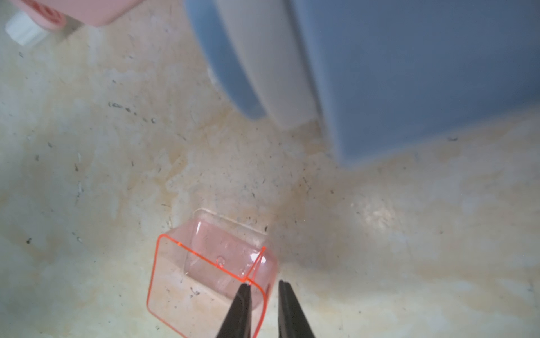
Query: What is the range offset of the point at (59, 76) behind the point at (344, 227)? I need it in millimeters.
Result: 23 mm
